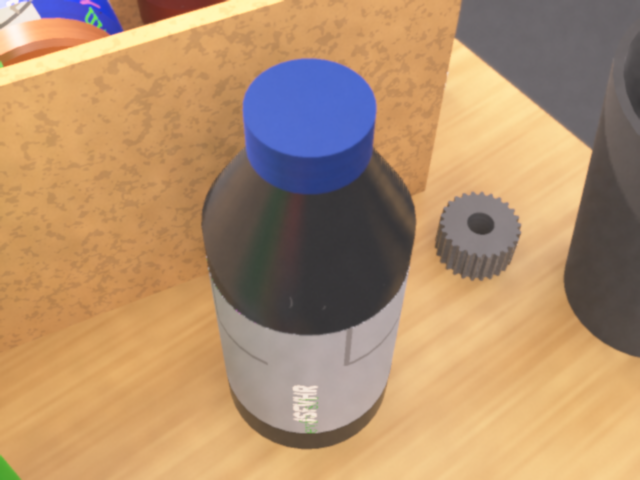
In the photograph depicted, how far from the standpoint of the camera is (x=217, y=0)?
1.254 ft

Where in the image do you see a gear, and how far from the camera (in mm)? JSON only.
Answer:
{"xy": [476, 248], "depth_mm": 314}

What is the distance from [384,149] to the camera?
31.4 cm

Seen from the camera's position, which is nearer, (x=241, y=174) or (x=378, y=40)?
(x=241, y=174)

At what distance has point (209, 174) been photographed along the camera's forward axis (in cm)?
28.0

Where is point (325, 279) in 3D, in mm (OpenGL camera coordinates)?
(1, -10, -205)

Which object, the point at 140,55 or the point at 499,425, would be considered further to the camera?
the point at 499,425

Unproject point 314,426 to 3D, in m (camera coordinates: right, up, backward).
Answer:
(-0.002, -0.060, -0.270)

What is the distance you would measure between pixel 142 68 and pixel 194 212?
71 mm

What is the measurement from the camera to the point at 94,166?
254mm

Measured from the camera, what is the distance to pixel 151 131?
0.830 feet

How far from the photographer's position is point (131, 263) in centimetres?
29.9

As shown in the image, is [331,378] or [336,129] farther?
[331,378]

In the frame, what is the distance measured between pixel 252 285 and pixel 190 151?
0.244 ft

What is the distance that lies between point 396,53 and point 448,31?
0.019 m

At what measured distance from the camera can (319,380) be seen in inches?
9.53

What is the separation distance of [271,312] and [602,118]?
0.119 m

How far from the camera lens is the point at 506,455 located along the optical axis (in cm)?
28.7
